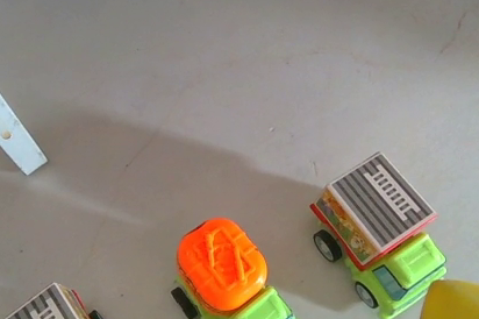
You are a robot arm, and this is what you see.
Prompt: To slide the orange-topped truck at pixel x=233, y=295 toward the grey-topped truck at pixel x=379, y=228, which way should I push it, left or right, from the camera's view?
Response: Right

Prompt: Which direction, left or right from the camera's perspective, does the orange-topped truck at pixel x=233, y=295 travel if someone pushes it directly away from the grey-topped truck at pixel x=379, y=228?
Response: Left

